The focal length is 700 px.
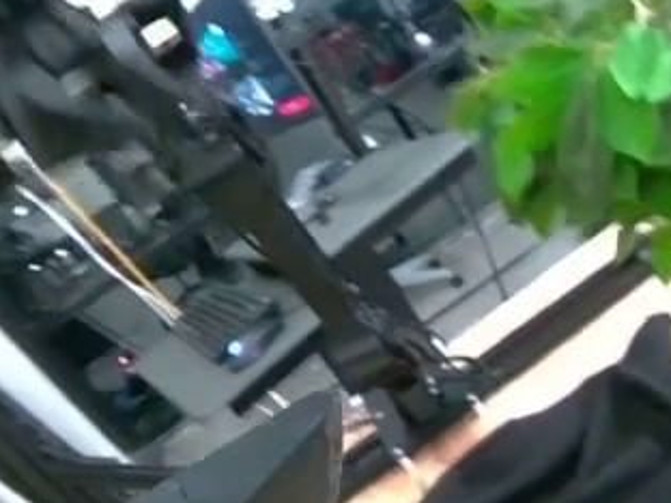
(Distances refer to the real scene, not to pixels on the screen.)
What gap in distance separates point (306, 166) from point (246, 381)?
91.0 cm

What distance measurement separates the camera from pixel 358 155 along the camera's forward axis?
1.890 metres

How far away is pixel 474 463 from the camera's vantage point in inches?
27.66

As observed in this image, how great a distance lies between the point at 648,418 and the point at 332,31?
151.10 inches

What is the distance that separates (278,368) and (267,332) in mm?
99

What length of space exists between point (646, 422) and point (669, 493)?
77mm

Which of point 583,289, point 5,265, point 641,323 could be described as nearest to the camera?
point 641,323

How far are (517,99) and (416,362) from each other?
54.0 centimetres

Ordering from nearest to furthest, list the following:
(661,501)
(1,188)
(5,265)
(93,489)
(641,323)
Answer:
(1,188) < (661,501) < (641,323) < (93,489) < (5,265)

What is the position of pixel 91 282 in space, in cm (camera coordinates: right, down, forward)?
(-124.9, 17.2, 391.1)

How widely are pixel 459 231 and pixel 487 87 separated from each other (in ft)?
11.981

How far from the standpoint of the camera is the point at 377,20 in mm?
4144

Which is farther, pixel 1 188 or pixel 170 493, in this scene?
pixel 1 188

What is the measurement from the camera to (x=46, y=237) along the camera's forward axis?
3880mm

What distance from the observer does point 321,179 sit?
1.881 m

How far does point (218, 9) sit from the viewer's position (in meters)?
1.401

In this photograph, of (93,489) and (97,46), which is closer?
(97,46)

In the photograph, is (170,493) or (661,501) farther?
(661,501)

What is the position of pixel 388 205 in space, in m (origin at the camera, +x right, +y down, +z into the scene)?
(0.106, -0.088, 1.354)

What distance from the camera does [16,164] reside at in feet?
1.431

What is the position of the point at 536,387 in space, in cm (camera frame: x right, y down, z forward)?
(23.4, 15.9, 78.0)

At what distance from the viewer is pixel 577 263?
958 mm

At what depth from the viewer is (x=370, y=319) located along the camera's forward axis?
2.567 ft
